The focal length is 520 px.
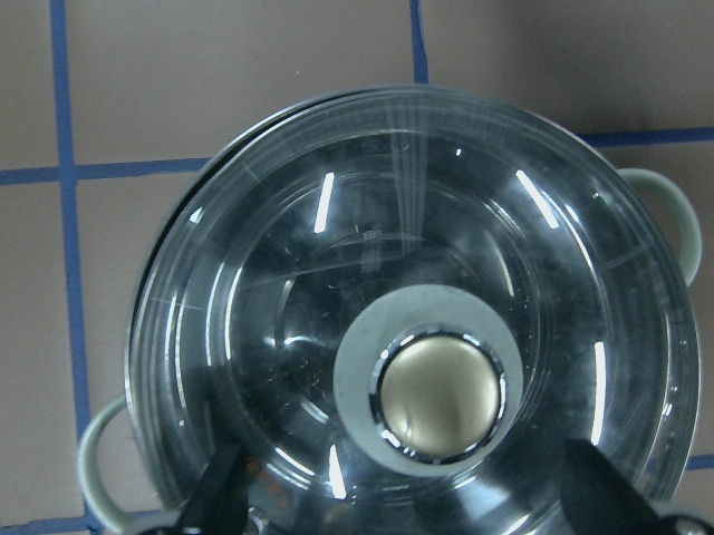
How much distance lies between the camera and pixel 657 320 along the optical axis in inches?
8.69

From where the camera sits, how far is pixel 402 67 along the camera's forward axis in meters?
0.361

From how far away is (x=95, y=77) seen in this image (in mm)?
352

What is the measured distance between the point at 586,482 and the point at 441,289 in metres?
0.073

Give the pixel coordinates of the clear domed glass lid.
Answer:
[336,268]

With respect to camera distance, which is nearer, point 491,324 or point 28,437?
point 491,324

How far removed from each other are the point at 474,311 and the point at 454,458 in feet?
0.159

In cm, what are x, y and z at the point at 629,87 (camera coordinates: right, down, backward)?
(19.2, -12.8, -36.9)

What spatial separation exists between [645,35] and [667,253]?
23.4 cm

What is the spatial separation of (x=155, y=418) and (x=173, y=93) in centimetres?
23.3

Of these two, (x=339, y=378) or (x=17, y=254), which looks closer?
(x=339, y=378)

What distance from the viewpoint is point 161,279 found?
21.2 cm

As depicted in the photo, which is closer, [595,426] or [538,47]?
[595,426]

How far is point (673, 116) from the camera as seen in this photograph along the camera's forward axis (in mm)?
370

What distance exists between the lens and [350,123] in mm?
214

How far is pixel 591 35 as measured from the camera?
14.45 inches

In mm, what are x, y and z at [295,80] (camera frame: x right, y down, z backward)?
(-46, -129, -358)

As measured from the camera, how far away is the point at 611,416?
228mm
